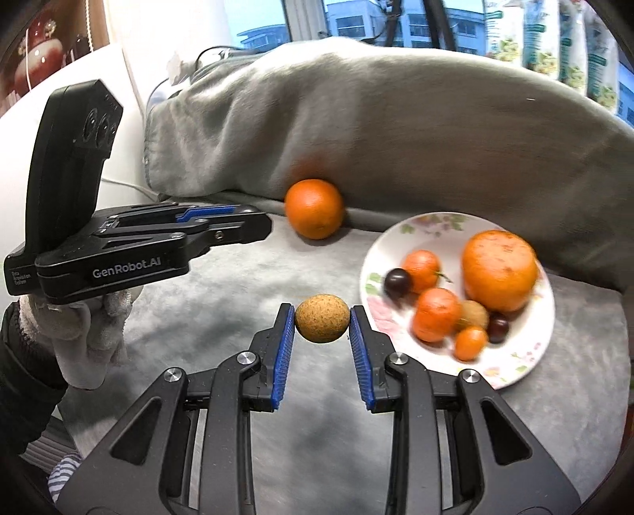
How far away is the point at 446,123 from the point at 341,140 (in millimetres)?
98

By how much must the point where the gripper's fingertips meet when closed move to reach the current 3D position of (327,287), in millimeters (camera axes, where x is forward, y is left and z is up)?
(98, -7, 2)

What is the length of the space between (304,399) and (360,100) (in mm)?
243

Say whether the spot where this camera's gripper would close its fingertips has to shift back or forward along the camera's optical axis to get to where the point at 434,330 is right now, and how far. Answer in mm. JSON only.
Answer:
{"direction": "forward", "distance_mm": 19}

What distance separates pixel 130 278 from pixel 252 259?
19.1 cm

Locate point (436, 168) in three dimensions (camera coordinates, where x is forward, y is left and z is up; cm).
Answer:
(19.7, -10.7, 7.5)

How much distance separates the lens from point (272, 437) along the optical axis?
0.443ft

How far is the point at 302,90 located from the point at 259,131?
0.230 feet

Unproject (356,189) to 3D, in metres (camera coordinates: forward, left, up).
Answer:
(0.258, -0.041, 0.066)

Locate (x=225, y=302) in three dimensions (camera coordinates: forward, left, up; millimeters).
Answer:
(233, 96, -53)

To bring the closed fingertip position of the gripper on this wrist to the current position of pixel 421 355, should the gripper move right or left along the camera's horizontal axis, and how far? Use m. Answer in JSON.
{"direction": "right", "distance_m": 0.069}

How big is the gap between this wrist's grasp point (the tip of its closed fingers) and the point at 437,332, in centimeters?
8.5

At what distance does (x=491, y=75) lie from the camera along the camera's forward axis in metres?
0.115

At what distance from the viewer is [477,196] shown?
19.7 cm

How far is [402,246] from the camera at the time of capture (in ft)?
0.726

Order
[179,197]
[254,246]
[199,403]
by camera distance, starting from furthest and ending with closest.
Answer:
[179,197] → [254,246] → [199,403]

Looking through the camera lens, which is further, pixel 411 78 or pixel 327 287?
pixel 327 287

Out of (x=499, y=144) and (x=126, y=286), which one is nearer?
(x=126, y=286)

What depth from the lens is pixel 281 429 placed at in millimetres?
140

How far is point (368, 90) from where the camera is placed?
0.168 meters

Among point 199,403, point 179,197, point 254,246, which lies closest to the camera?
point 199,403

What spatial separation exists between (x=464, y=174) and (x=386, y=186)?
8.1 cm

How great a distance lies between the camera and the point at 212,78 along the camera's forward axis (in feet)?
0.748

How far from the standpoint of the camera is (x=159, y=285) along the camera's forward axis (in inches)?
10.40

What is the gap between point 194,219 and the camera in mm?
127

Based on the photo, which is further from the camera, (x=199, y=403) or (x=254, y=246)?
(x=254, y=246)

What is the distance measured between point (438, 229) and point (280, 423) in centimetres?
22.6
